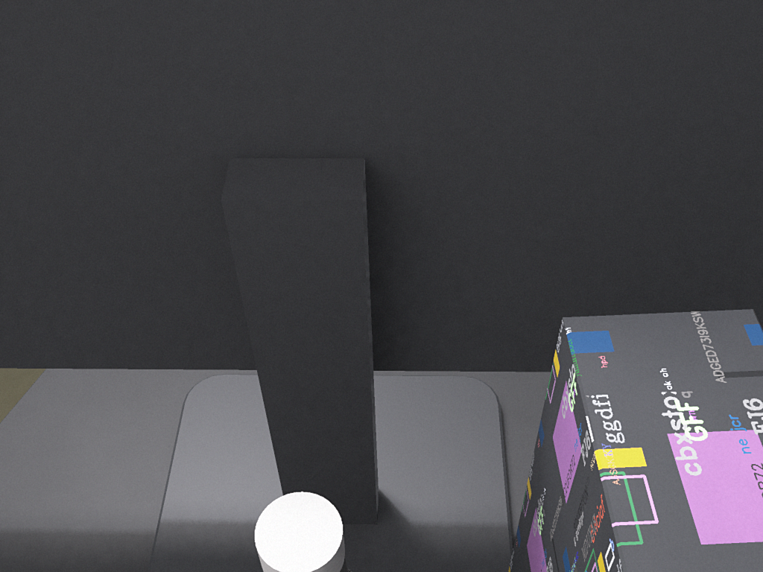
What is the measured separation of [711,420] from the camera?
0.232m

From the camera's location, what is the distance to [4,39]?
1.035ft

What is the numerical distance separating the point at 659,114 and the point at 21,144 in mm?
255

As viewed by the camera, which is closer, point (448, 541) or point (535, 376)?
point (448, 541)

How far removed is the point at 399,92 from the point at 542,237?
0.327 ft

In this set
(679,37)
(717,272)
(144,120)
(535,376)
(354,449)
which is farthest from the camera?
(535,376)

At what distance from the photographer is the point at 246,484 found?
555 millimetres

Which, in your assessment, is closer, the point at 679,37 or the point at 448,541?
the point at 679,37

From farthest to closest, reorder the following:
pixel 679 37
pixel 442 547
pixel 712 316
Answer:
pixel 442 547 > pixel 679 37 > pixel 712 316

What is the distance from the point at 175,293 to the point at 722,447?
0.272 meters

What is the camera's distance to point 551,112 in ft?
1.097

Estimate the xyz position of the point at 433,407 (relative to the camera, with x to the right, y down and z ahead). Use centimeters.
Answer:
(3.6, 8.3, 59.2)

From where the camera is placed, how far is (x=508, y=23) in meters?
0.306

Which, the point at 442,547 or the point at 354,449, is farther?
the point at 442,547

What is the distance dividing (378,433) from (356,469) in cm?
9.4

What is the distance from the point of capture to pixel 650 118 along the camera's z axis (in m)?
0.335

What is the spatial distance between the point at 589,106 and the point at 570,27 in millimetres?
36

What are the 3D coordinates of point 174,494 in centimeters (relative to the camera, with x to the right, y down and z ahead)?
(-13.2, 13.3, 55.1)

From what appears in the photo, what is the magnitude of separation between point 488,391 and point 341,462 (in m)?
0.156

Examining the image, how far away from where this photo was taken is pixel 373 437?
0.465 meters

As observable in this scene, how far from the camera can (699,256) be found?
15.40 inches

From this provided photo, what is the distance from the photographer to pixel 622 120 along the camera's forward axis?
0.336m

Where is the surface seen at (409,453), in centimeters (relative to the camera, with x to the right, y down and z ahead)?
(1.8, 11.0, 56.8)
